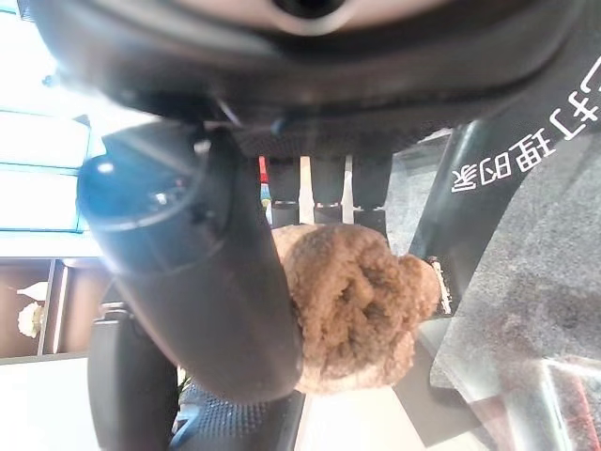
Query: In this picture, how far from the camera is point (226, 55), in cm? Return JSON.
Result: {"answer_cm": 4.3}
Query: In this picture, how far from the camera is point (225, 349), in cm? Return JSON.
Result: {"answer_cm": 7.0}
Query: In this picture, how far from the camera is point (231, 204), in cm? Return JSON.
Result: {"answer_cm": 5.4}
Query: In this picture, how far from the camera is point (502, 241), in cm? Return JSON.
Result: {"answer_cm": 26.4}
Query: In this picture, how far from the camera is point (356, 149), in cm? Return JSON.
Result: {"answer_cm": 7.3}
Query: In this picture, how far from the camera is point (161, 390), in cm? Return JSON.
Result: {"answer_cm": 14.3}
